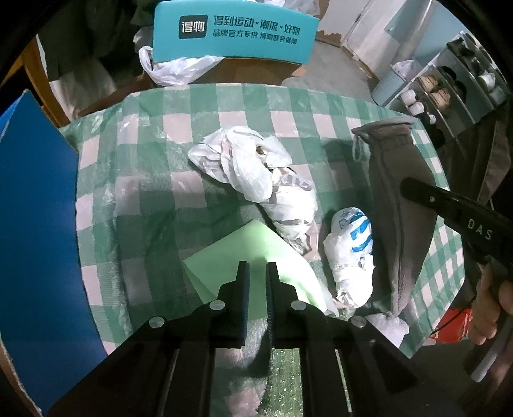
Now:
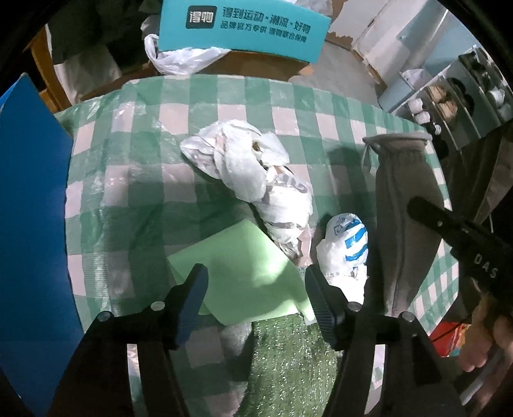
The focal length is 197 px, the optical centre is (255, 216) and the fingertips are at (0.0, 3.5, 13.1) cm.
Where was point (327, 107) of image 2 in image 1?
[323, 107]
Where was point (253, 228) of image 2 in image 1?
[262, 228]
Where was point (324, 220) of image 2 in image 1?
[329, 216]
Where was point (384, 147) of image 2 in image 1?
[372, 135]
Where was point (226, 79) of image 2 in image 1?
[224, 87]
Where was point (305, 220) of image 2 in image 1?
[311, 216]
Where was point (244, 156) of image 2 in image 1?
[250, 160]
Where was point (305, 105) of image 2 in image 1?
[301, 106]
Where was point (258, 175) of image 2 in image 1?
[265, 177]
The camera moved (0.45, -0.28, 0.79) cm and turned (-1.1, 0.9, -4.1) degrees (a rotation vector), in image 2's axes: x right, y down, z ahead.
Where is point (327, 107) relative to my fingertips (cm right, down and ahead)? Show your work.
Match in image 1: (323, 107)
Lens distortion: too large to triangulate
Depth: about 21.5 cm
Right of the camera: about 9.3 cm
Down from the camera: about -14.1 cm
Offset = (right, down, depth) - fingertips = (9.3, -14.1, 21.5) - (0.0, 3.5, 13.1) = (9.3, -17.6, 8.4) cm
Between the fingers? no
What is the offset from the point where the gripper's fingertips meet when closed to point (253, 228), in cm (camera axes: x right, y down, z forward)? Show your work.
Match in image 1: (262, 228)
Lens distortion: small
Without the rotation = (262, 228) rotated by (1.1, -0.9, 4.1) degrees = (258, 225)
Disparity in x = 258 - 253 = 5 px, too small to triangulate
Depth: about 15.0 cm
Right of the camera = (x - centre x) * depth / focal length = (253 - 255) * 15.0 / 197 = -0.2 cm
Down from the camera = (y - centre y) * depth / focal length = (228 - 216) * 15.0 / 197 = 0.9 cm
Offset = (right, down, depth) - fingertips = (-0.2, 0.9, 15.0) - (0.0, 3.5, 13.1) = (-0.2, -2.6, 1.9) cm
Between the fingers? no
